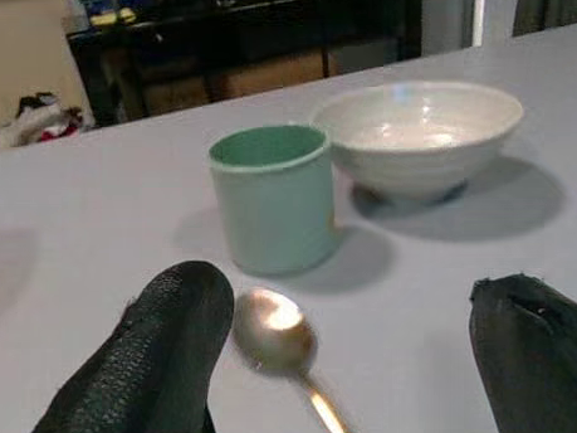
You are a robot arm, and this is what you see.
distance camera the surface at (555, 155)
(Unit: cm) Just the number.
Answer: 44.1
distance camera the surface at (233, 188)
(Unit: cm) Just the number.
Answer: 29.2
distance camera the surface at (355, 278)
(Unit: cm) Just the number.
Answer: 32.1
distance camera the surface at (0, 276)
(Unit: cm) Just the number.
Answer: 37.8
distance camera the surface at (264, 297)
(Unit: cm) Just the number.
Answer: 30.7
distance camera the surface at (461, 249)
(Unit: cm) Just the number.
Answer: 33.5
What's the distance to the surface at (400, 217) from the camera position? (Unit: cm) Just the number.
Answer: 38.0
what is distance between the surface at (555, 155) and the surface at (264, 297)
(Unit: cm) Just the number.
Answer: 30.1
